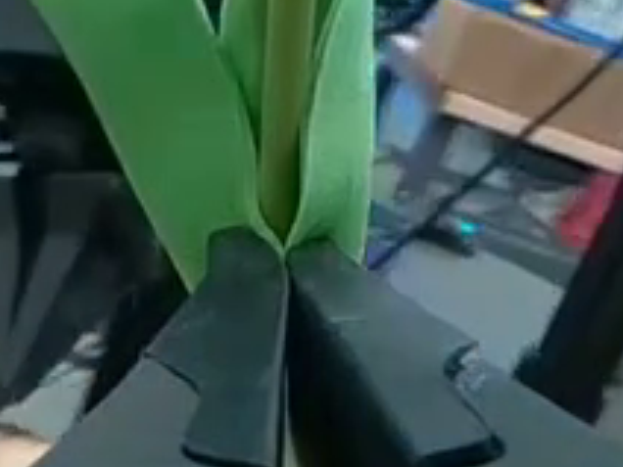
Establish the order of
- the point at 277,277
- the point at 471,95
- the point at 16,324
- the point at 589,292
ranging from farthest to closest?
the point at 471,95, the point at 589,292, the point at 16,324, the point at 277,277

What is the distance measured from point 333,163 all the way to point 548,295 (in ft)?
4.764

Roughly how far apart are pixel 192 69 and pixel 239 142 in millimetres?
10

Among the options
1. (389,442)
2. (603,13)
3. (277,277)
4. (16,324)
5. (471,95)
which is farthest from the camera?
(603,13)

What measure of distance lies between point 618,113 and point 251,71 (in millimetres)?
2588

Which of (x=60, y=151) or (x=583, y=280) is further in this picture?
(x=583, y=280)

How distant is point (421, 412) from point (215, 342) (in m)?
0.018

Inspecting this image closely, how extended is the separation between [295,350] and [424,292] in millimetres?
1220

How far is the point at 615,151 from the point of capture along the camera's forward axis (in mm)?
2579

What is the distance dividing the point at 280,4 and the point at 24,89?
0.802 ft

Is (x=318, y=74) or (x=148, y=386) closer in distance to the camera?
(x=148, y=386)

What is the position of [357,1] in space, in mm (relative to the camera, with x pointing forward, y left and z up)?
(106, -5, 26)

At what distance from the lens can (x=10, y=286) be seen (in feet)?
1.081

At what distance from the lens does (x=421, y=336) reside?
80 millimetres

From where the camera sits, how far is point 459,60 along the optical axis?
244.5cm

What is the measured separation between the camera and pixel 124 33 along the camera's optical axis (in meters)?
0.109

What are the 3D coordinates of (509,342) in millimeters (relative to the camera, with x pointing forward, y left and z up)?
(1265, -244, -133)

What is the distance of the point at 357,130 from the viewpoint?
0.363 ft

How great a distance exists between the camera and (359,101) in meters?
0.110

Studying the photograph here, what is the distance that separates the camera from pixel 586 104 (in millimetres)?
2546

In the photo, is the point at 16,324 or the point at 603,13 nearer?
the point at 16,324

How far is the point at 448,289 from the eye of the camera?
1.354 meters

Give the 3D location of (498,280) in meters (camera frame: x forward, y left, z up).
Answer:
(1.476, -0.270, -0.065)
